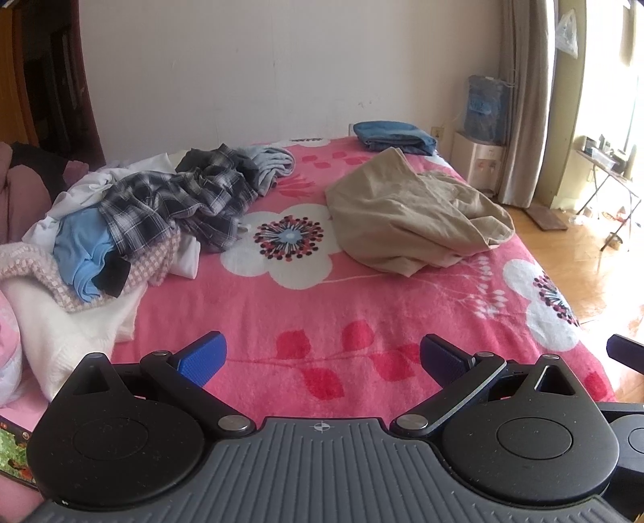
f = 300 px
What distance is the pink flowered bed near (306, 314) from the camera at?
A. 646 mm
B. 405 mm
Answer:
B. 405 mm
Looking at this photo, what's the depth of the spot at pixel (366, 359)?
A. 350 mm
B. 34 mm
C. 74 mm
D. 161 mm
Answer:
A. 350 mm
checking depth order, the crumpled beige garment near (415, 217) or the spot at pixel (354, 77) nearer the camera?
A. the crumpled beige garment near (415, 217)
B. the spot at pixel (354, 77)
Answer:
A. the crumpled beige garment near (415, 217)
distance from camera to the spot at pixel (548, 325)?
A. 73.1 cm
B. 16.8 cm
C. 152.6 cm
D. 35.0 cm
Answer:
D. 35.0 cm
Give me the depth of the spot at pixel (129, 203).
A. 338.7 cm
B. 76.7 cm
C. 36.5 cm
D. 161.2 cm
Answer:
C. 36.5 cm
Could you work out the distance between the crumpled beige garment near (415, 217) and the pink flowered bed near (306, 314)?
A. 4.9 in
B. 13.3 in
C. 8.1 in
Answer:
C. 8.1 in
